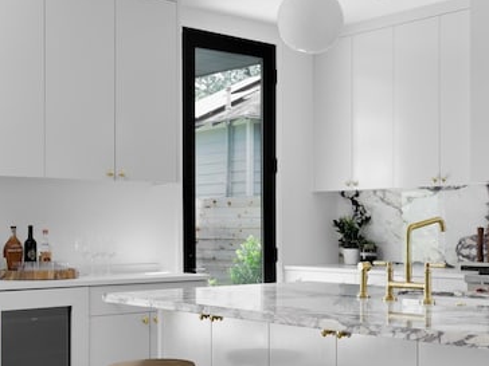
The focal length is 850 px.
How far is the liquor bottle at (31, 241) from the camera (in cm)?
495.7
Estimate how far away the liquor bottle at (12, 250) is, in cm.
486.7
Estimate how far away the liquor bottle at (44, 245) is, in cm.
512.5
